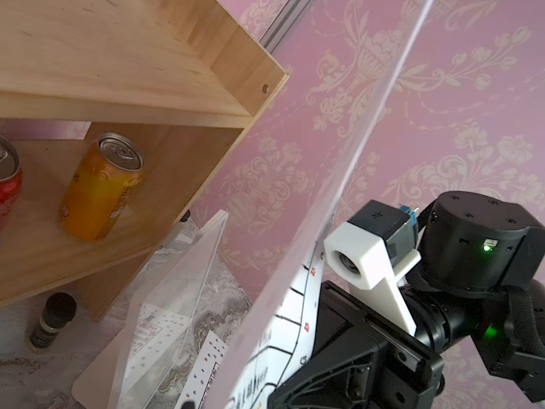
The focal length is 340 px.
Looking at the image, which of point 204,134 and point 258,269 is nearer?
point 204,134

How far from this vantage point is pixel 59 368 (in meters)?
0.453

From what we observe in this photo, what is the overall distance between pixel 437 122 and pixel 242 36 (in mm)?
497

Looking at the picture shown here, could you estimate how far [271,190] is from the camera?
88.2 cm

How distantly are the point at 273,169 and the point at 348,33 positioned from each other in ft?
1.006

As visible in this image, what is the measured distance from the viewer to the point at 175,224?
0.445m

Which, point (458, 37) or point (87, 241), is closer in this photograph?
point (87, 241)

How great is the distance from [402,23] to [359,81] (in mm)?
114

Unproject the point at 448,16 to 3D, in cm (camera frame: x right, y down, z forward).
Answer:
(29.9, -31.1, 70.5)

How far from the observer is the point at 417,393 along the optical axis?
0.246 metres

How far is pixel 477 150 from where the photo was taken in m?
0.719

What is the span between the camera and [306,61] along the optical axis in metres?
0.806

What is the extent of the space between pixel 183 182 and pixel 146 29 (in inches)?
6.51

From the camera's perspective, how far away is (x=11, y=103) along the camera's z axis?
5.87 inches

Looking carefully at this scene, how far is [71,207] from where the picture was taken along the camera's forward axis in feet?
1.128

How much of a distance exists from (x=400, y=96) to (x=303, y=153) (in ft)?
0.705

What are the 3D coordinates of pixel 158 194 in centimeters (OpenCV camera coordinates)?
(-15.5, -1.3, 44.1)

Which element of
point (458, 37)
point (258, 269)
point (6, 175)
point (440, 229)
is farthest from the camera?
point (258, 269)

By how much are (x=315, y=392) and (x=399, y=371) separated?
60mm

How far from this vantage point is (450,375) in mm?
794

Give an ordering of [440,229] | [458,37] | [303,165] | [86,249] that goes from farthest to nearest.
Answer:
[303,165]
[458,37]
[86,249]
[440,229]

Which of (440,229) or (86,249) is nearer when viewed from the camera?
(440,229)

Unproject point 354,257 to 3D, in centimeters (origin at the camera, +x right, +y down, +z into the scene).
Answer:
(4.6, 3.0, 22.1)
